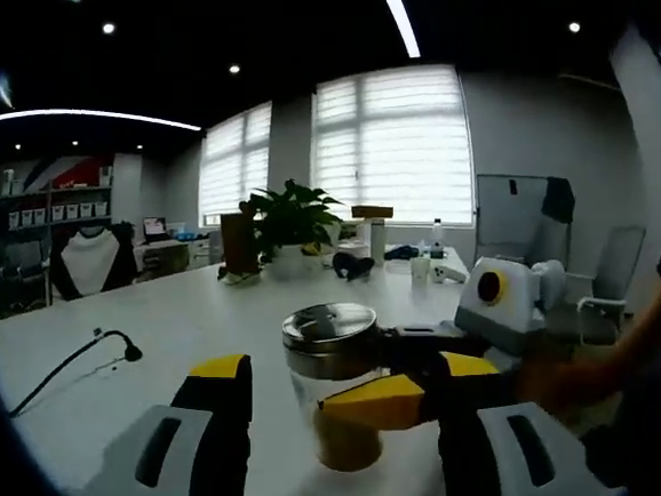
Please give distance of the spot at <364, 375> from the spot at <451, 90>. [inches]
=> 105.3
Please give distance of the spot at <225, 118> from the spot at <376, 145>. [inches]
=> 103.8
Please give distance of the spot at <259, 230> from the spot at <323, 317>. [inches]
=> 31.5
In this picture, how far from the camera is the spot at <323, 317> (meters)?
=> 0.139
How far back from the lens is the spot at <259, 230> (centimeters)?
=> 88.5
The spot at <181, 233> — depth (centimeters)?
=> 301.2
